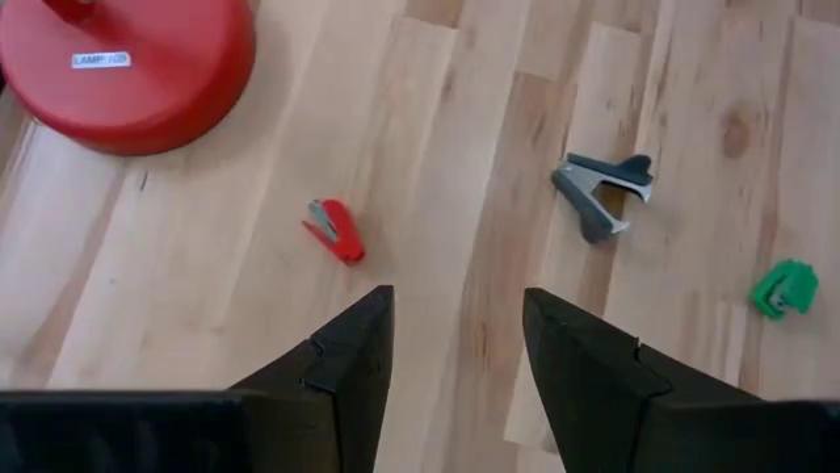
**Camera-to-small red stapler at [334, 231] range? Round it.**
About 25 cm

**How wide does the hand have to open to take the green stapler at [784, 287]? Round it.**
About 4 cm

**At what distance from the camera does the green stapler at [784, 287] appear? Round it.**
About 25 cm

